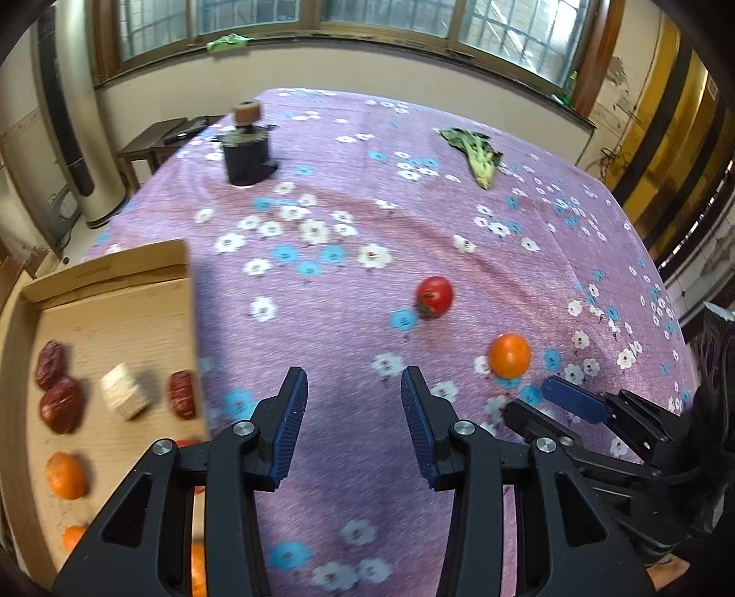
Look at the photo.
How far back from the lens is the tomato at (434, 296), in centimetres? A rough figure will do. 20 centimetres
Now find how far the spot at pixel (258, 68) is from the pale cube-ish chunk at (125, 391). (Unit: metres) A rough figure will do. 1.39 metres
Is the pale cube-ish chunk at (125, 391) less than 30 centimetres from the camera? yes
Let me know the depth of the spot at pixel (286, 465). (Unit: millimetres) 76 millimetres
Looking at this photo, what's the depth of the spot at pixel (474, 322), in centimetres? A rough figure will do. 21 centimetres
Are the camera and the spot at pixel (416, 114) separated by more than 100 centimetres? no
